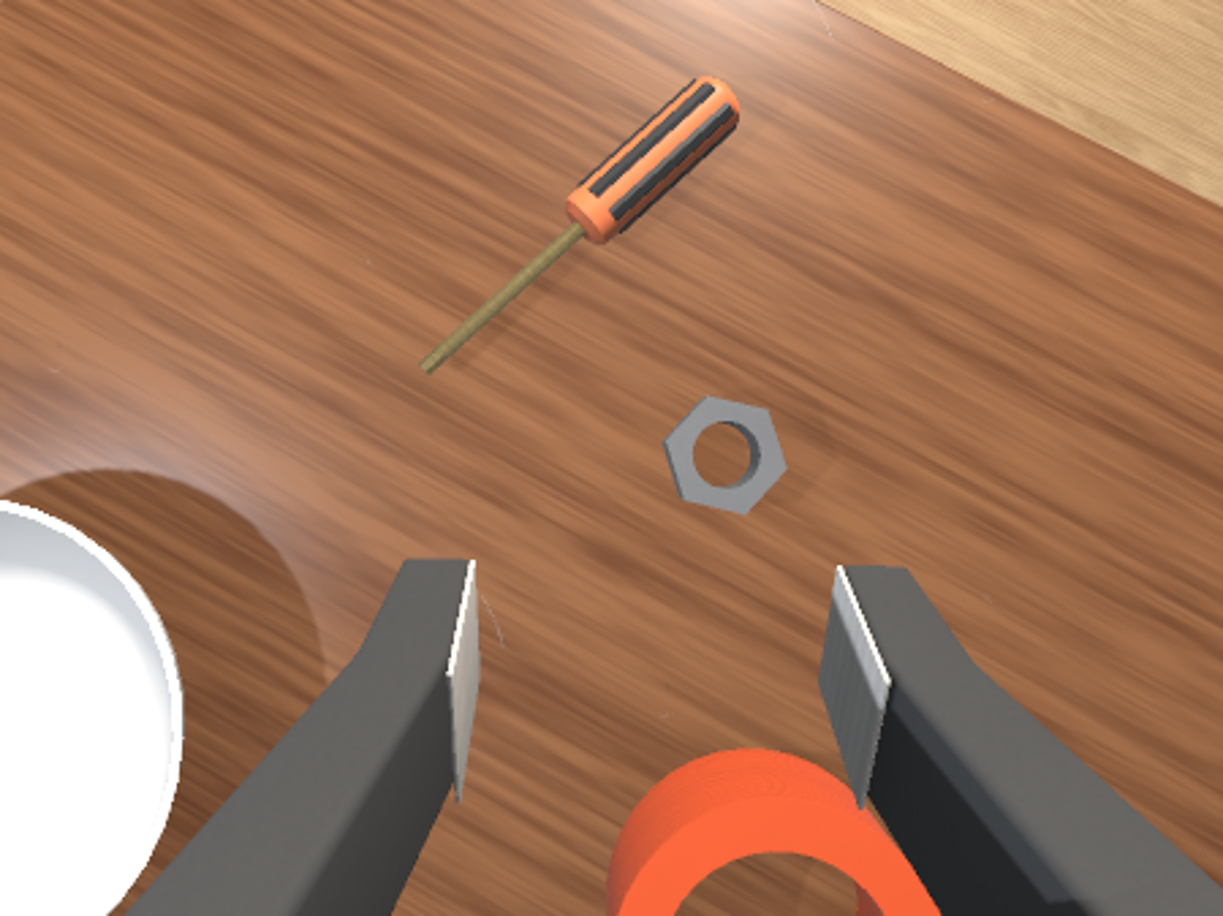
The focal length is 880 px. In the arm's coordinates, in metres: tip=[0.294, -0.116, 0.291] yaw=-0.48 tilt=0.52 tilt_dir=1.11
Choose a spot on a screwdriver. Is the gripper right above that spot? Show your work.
Screwdriver: at (621, 188)
Where the gripper would land: (614, 514)
Gap right in the image ≈ 0.001 m
Gap up in the image ≈ 0.120 m
Image right, in the arm's axes = (cos(yaw), sin(yaw)) = (cos(-0.48), sin(-0.48)) = (0.887, -0.462)
Image up, in the arm's axes = (-sin(yaw), cos(yaw)) = (0.462, 0.887)
Move = gap right · image right + gap up · image up = 0.001 · (0.887, -0.462) + 0.120 · (0.462, 0.887) = (0.056, 0.106) m
Target = tip + move = (0.294, -0.116) + (0.056, 0.106) = (0.350, -0.010) m
Distance to move = √(0.056² + 0.106²) = 0.120 m
Lined up (within 0.02 m)? 0.120 ≥ 0.02, so no
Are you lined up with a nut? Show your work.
Nut: at (759, 455)
Where the gripper would land: (614, 514)
Gap right in the image ≈ 0.051 m
Gap up in the image ≈ 0.023 m
Image right, in the arm's axes = (cos(yaw), sin(yaw)) = (cos(-0.48), sin(-0.48)) = (0.887, -0.462)
Image up, in the arm's axes = (-sin(yaw), cos(yaw)) = (0.462, 0.887)
Move = gap right · image right + gap up · image up = 0.051 · (0.887, -0.462) + 0.023 · (0.462, 0.887) = (0.056, -0.003) m
Target = tip + move = (0.294, -0.116) + (0.056, -0.003) = (0.350, -0.119) m
Distance to move = √(0.056² + (-0.003)²) = 0.056 m
Lined up (within 0.02 m)? 0.056 ≥ 0.02, so no
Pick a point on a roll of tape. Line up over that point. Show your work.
Roll of tape: at (762, 816)
Where the gripper would land: (614, 514)
Gap right in the image ≈ 0.047 m
Gap up in the image ≈ -0.090 m
Image right, in the arm's axes = (cos(yaw), sin(yaw)) = (cos(-0.48), sin(-0.48)) = (0.887, -0.462)
Image up, in the arm's axes = (-sin(yaw), cos(yaw)) = (0.462, 0.887)
Move = gap right · image right + gap up · image up = 0.047 · (0.887, -0.462) + (-0.090) · (0.462, 0.887) = (0.000, -0.102) m
Target = tip + move = (0.294, -0.116) + (0.000, -0.102) = (0.294, -0.218) m
Distance to move = √(0.000² + (-0.102)²) = 0.102 m
Lined up before moving (within 0.02 m)? 0.102 ≥ 0.02, so no
